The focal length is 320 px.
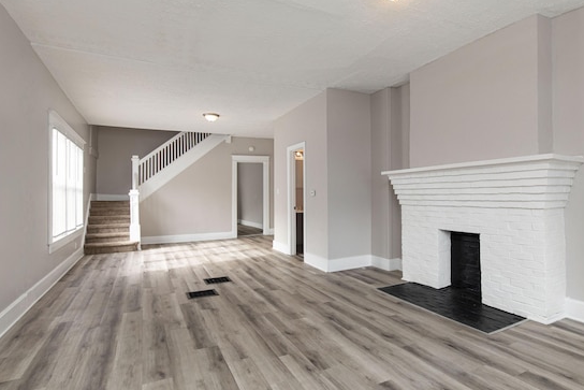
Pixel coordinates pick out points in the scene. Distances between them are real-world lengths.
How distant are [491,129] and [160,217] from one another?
7234 mm

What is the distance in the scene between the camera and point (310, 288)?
13.1 ft

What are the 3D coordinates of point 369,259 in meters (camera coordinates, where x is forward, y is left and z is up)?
(5.08, -1.24, -1.02)

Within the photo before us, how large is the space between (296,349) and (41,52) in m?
4.06

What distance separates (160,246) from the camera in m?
7.54

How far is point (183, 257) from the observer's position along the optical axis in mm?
6196

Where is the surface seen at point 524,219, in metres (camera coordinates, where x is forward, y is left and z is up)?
(2.83, -2.10, -0.22)

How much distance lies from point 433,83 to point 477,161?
124cm

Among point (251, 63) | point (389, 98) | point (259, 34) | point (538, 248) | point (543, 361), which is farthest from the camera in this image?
point (389, 98)

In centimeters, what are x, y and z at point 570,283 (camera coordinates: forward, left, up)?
(280, -250, -79)

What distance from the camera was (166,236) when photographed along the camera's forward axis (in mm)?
8092

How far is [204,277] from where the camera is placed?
464 cm

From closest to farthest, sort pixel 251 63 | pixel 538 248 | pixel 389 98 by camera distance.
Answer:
pixel 538 248 → pixel 251 63 → pixel 389 98

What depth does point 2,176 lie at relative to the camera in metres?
2.83

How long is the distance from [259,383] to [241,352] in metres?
0.43

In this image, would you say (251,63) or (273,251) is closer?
(251,63)

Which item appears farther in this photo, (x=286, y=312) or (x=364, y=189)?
(x=364, y=189)

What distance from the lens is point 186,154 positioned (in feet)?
27.2

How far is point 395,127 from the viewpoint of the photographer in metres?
4.75

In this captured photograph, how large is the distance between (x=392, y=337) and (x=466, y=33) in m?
2.95

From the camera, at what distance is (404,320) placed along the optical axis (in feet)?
9.50

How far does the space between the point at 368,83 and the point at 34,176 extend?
4237 mm

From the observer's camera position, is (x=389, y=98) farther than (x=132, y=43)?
Yes
